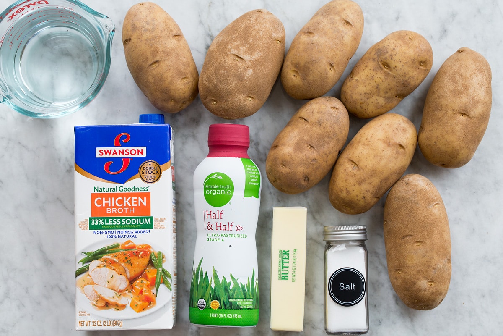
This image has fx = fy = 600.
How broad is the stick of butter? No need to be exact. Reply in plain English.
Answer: Maybe 33 mm.
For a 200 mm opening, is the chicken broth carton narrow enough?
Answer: Yes.
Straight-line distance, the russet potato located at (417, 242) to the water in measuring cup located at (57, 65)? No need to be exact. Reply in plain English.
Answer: About 403 mm apart.
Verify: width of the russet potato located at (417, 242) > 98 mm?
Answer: No.
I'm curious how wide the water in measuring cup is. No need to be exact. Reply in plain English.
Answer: Approximately 86 mm.
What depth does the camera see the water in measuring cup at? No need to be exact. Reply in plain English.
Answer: 617 mm.
